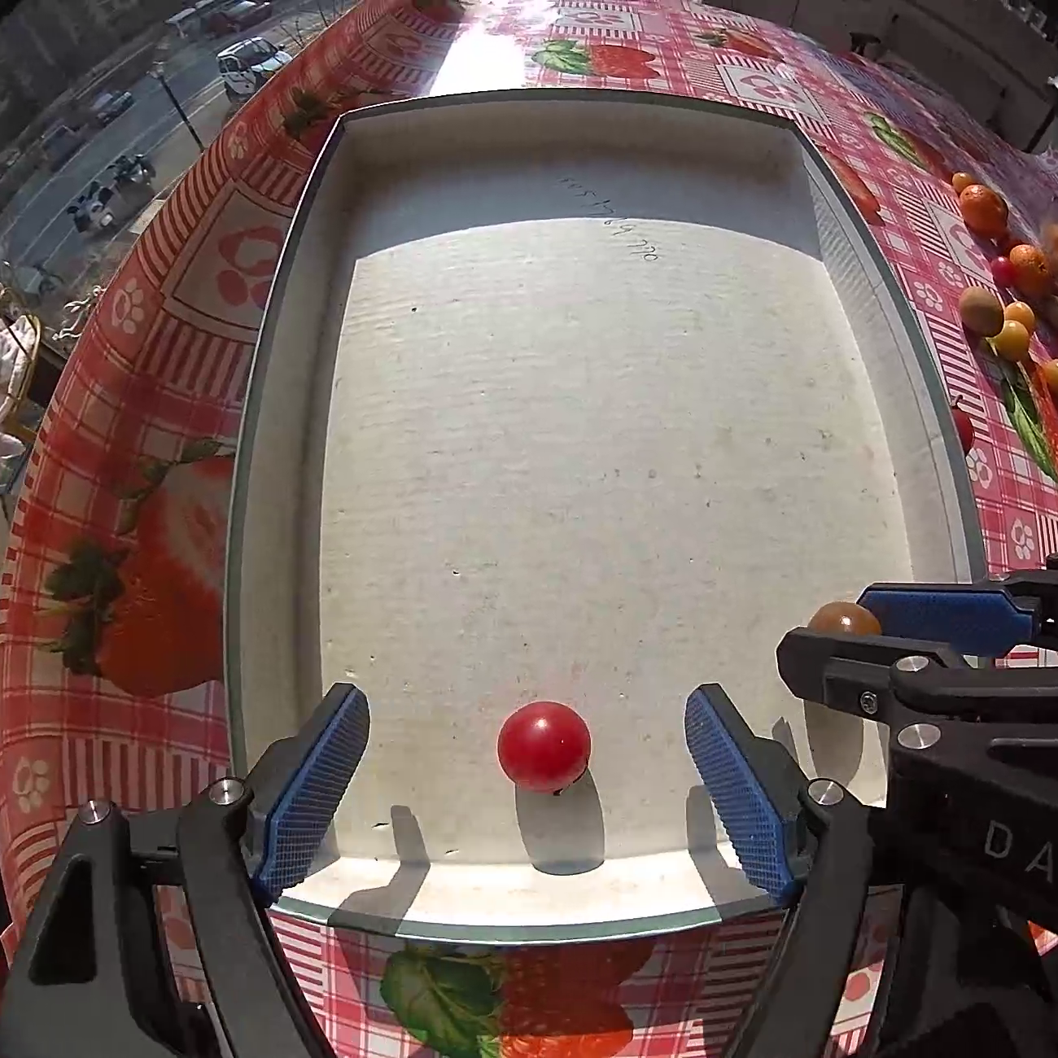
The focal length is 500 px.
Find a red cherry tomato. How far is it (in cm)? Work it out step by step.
Location: (544, 745)
Opposite edges: (496, 747), (591, 747)
Apparent span = 591 - 496 = 95 px
Actual span ~ 2.3 cm
Depth = focal length * actual span / apparent span = 500 * 2.3 / 95 = 12.1 cm
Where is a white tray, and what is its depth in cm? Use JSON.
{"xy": [602, 137], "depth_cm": 16.6}
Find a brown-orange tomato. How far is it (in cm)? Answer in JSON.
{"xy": [844, 618], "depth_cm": 11.7}
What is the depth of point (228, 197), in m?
0.139
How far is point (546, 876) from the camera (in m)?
0.120
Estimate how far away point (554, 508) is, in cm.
14.2
